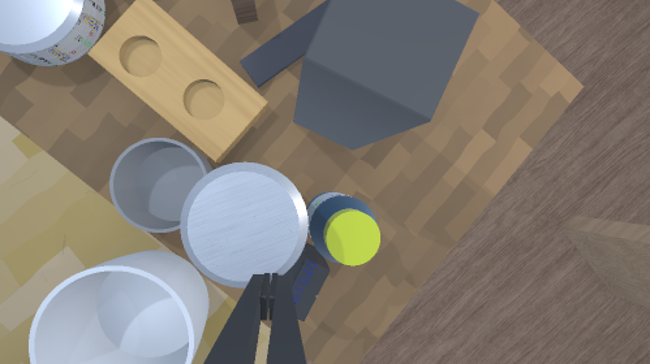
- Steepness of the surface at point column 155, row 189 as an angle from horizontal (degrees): 0°
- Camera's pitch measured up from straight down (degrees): 7°
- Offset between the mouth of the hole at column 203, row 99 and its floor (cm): 0.8 cm
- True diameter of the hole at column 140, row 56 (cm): 3.0 cm
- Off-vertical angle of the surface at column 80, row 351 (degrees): 4°
